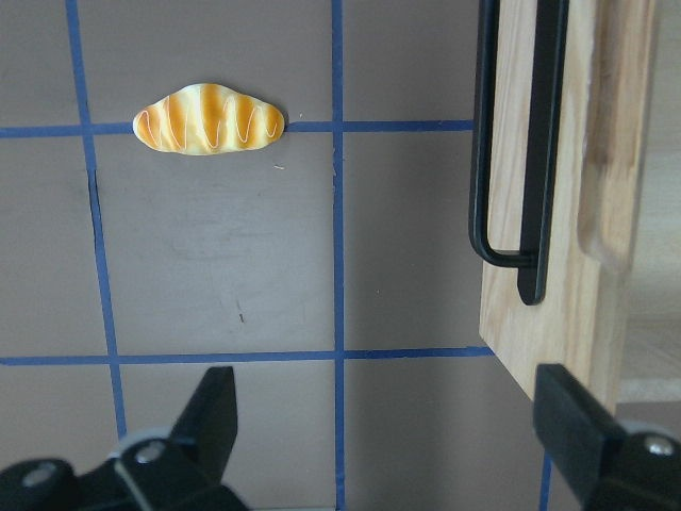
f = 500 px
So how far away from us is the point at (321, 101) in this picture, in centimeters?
about 47.8 cm
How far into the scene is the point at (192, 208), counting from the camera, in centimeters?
about 49.8 cm
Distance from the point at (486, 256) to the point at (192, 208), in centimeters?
about 33.5 cm
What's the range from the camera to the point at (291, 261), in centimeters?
about 51.4 cm
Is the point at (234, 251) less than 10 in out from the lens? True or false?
false
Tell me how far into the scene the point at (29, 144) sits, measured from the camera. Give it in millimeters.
about 479 mm
